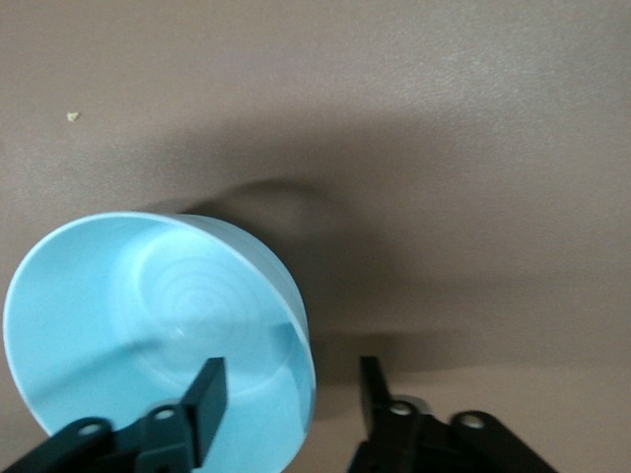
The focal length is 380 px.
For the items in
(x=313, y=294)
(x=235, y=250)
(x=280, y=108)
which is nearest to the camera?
(x=235, y=250)

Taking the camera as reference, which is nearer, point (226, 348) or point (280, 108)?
point (280, 108)

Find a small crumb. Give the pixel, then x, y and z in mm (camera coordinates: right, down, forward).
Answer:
(73,117), at (-104, -51, 160)

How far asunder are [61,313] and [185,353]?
0.181 ft

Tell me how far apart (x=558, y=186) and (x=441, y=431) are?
0.312 feet

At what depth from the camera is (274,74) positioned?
5.63 inches

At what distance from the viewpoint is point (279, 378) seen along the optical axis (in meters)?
0.173

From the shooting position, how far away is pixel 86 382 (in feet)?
0.554

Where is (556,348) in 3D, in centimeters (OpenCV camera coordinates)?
(9.7, 4.5, 15.3)

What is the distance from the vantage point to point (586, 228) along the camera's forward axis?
0.140 metres

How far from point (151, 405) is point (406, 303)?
0.410ft

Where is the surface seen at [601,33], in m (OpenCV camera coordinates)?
(0.093, -0.067, 0.124)

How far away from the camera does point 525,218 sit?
142 mm

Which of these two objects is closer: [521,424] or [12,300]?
[12,300]

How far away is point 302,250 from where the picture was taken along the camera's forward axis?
0.161 meters

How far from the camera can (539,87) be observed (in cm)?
13.1

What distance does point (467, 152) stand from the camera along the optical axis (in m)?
0.140

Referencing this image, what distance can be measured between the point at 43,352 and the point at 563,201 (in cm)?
21.5
